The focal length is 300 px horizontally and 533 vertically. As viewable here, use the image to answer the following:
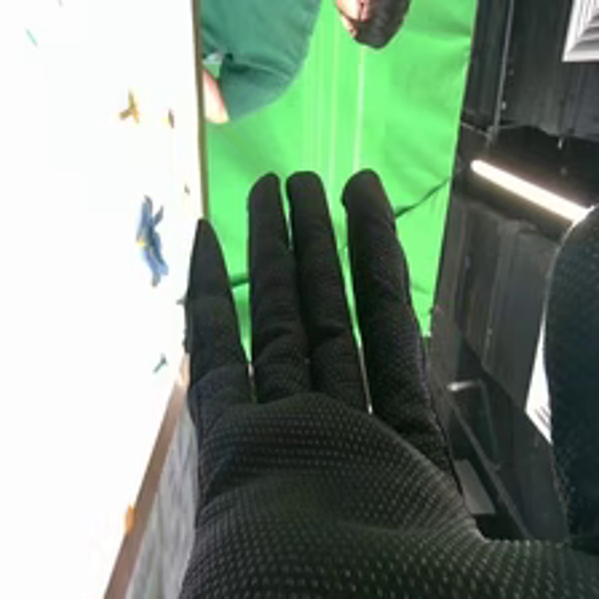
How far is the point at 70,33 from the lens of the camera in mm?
179

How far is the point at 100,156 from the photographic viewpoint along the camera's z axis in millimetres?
210

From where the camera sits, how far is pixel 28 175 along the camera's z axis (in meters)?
0.151

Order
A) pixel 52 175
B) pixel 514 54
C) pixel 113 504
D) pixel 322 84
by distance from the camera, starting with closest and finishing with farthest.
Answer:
1. pixel 52 175
2. pixel 113 504
3. pixel 322 84
4. pixel 514 54

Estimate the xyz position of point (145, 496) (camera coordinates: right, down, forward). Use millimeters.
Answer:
(-148, 106, 284)

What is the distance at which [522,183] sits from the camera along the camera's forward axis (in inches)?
63.13

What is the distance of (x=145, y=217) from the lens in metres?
0.272

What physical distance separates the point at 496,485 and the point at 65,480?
233.2 cm

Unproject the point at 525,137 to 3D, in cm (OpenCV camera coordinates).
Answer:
(130.5, -52.5, 175.3)

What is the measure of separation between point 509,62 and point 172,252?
6.795ft

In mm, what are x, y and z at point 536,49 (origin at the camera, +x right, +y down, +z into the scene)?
(1247, -744, 1599)

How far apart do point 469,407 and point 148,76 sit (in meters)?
2.305

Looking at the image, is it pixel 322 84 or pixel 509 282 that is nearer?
pixel 322 84

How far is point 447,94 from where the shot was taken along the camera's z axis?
1.244 metres

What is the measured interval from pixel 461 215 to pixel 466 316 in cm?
39.0

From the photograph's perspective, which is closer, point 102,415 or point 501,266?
point 102,415

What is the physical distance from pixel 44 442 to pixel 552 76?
6.821ft

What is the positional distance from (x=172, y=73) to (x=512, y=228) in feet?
6.257

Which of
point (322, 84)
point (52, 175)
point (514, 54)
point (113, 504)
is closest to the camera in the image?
point (52, 175)

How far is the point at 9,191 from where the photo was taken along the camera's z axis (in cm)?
14.1

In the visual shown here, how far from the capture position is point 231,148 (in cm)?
128.1

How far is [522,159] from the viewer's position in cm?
176.9
